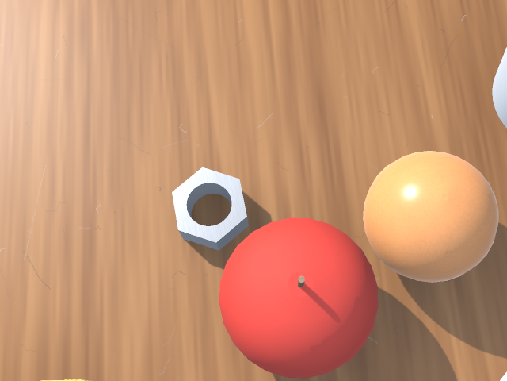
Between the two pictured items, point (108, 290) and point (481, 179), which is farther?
point (108, 290)

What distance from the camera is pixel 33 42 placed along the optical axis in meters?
0.35

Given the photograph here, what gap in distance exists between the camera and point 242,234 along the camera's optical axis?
31.6cm

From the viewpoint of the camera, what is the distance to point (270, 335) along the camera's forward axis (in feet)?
0.81

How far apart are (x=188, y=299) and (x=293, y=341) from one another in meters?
0.08

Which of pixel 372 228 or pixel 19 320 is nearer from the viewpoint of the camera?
pixel 372 228

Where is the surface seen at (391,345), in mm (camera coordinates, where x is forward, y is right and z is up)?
(298, 63, -70)

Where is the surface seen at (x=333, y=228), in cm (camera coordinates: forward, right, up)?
(26.9, 3.3, -1.6)

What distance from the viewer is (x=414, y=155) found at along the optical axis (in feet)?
0.91

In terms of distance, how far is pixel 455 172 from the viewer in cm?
26.5

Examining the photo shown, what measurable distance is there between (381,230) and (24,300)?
0.17 m

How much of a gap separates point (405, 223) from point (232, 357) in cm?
10.1

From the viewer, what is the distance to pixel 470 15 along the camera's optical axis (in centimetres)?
34.8

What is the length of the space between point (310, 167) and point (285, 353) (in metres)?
0.11

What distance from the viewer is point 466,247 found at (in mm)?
262

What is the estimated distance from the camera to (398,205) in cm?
26.5

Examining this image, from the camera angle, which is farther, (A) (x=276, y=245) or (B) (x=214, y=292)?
(B) (x=214, y=292)
